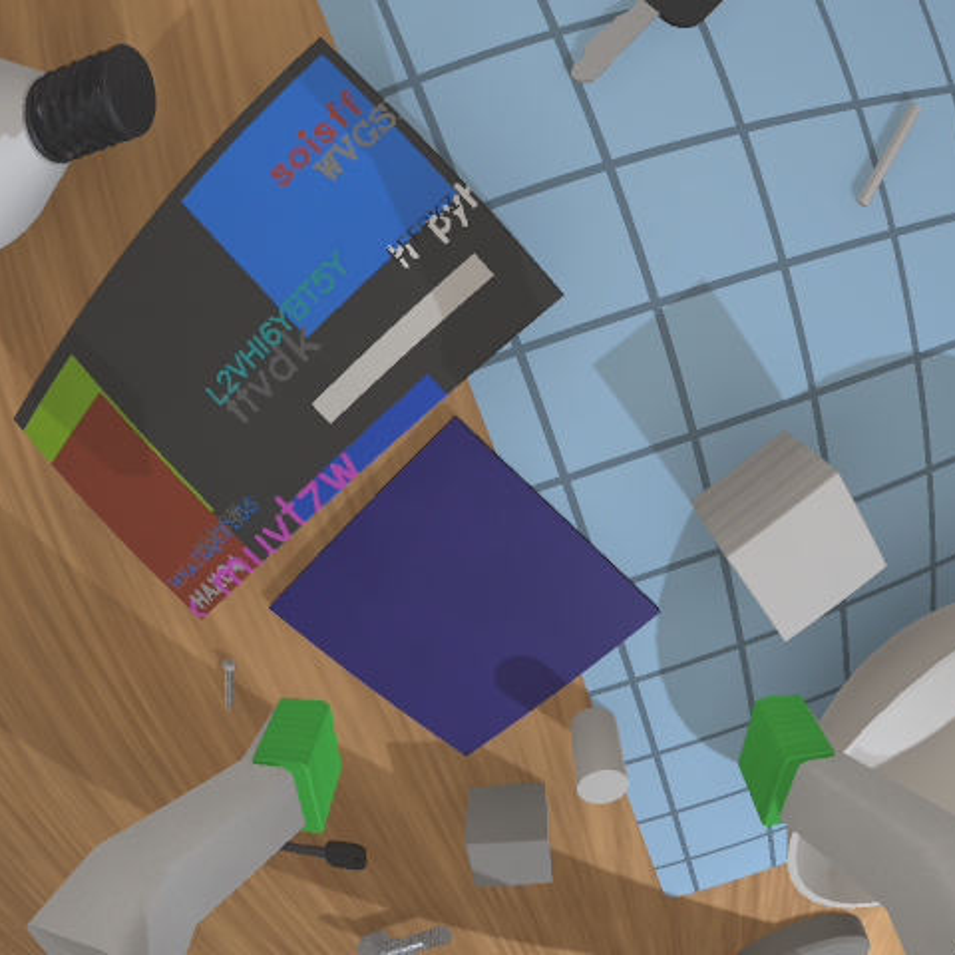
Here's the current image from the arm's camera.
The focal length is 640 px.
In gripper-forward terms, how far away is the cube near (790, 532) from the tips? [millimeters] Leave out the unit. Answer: 36
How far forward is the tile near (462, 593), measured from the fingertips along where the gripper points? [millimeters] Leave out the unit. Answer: 70
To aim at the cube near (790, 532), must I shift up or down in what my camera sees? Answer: up
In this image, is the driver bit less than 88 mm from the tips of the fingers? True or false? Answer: false
